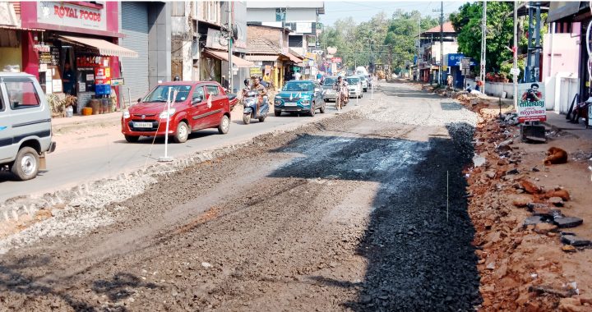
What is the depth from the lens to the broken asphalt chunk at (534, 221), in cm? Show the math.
Opposite edges: (523, 223), (542, 221)
Physical size across the view ≈ 24.6 cm
Size in the image = √((542 - 523)² + (223 - 221)²) = 19 px
Focal length ≈ 620 px
Distance = focal length × physical size / size in the image = 620 × 24.6 / 19 = 802.7 cm
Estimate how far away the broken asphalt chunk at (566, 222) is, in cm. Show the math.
Opposite edges: (553, 222), (583, 221)
Physical size across the view ≈ 36.7 cm
Size in the image = √((583 - 553)² + (222 - 221)²) = 30 px
Distance = focal length × physical size / size in the image = 620 × 36.7 / 30 = 758.5 cm
